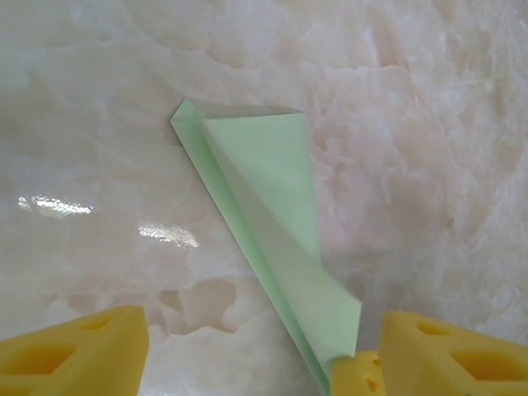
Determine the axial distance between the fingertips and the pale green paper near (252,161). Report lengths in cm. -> 10.7
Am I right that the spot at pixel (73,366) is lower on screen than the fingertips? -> yes
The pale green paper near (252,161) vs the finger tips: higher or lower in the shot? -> higher
